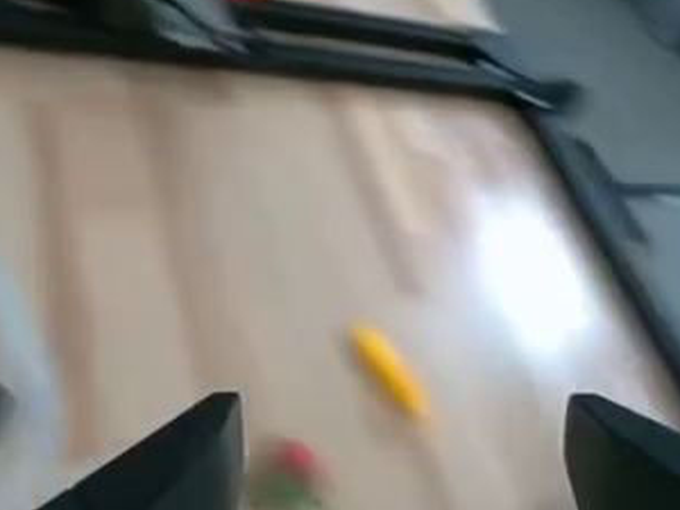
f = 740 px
A string stretched from the spot at <100, 495> to the spot at <302, 384> would measure 344mm.
The range from the camera to the spot at <302, 384> is 414mm.
The spot at <100, 495> appears at a camera distance of 73mm.
The distance of the spot at <350, 264> from the spot at <563, 393> is about 168mm.
The spot at <563, 393> has a depth from the camera of 490mm.
Behind the spot at <350, 264>, at a greater camera distance, sits the spot at <486, 66>, by 194mm.
From the lens, the spot at <232, 336> is about 415mm away.
